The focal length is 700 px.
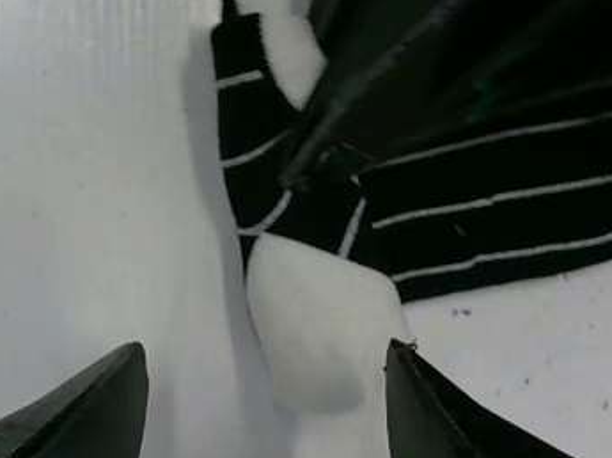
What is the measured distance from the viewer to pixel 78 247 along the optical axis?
0.18 meters

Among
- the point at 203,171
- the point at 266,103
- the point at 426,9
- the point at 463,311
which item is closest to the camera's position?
the point at 426,9

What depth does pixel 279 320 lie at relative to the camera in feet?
0.56

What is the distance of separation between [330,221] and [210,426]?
67 millimetres

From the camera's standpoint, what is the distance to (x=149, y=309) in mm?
182

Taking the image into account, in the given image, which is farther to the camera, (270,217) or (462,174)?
(462,174)

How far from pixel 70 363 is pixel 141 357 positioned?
4.1 cm

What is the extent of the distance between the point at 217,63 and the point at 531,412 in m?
0.14

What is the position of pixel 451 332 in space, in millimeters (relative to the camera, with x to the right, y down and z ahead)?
(43, 31, 207)

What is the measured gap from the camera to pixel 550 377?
0.714 ft

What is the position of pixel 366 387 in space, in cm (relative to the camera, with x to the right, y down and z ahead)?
(1.6, 4.1, 17.9)

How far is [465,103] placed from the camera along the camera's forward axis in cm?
16.6

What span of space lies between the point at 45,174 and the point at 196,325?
0.06 metres

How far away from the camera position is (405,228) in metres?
0.19

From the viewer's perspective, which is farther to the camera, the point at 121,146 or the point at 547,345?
the point at 547,345

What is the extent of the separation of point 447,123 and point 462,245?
0.135 feet

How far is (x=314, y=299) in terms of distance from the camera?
6.74 inches

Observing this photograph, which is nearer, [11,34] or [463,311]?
[11,34]

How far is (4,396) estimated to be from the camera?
6.87 inches

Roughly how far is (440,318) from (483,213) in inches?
1.32

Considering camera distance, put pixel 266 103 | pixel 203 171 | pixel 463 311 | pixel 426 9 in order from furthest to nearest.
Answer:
1. pixel 463 311
2. pixel 203 171
3. pixel 266 103
4. pixel 426 9

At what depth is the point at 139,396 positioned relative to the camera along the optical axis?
5.57 inches

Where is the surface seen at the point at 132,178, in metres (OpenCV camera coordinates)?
(-0.044, -0.013, 0.178)
